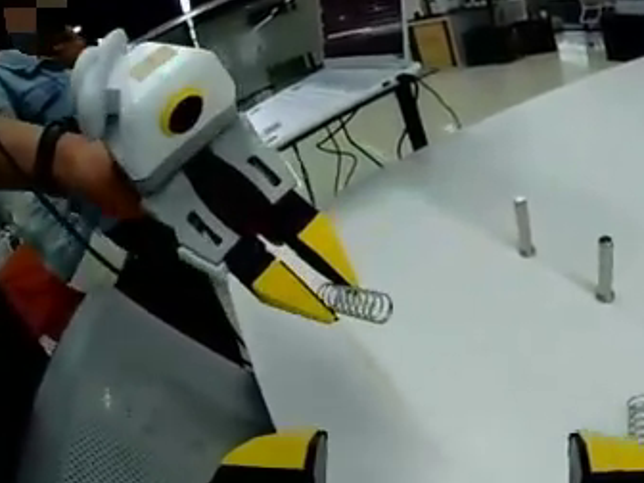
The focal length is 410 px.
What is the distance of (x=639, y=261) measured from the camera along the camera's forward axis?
0.886 feet

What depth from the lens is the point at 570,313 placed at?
0.267 meters

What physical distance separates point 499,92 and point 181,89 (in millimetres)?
3757

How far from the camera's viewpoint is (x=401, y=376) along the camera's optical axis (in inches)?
11.67

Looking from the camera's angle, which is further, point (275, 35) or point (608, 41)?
point (275, 35)

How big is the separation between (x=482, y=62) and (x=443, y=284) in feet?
16.619

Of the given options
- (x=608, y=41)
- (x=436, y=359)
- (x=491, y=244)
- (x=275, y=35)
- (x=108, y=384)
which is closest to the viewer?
(x=108, y=384)

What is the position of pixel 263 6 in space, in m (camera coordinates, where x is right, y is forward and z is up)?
(-1.111, 5.413, 3.491)

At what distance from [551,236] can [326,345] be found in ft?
0.789

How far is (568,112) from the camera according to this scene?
0.591m

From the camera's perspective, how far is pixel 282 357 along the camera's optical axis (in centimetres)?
37.5

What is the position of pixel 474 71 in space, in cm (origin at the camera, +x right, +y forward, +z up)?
(170.6, 431.4, 207.0)

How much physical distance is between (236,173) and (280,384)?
7.84 inches

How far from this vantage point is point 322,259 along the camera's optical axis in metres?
0.224

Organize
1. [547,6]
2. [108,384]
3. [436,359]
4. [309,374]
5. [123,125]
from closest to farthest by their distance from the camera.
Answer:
[123,125] < [108,384] < [436,359] < [309,374] < [547,6]

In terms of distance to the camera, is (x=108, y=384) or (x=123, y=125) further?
(x=108, y=384)

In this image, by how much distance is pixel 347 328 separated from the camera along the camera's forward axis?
0.368 m

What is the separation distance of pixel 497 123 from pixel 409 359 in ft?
1.682

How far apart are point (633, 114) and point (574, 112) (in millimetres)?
109

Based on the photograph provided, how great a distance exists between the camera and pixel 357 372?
1.046 ft

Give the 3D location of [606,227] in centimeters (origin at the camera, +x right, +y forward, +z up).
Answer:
(27.4, 32.5, 1.7)

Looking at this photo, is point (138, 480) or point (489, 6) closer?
point (138, 480)

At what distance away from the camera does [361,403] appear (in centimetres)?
29.1
